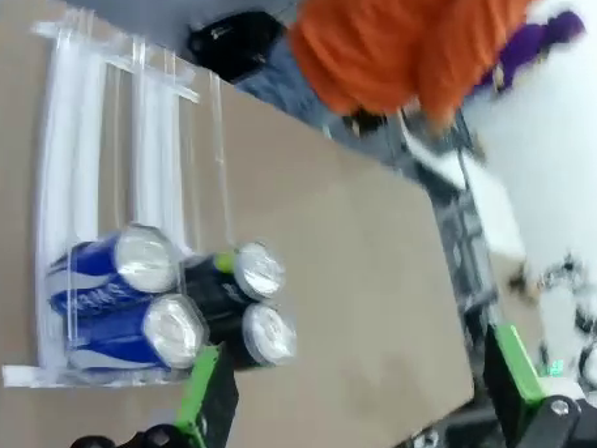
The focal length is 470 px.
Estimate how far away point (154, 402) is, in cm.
41.5
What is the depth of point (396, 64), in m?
0.962
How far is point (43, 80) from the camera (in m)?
0.421
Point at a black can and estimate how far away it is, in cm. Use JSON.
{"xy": [258, 338], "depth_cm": 37.1}
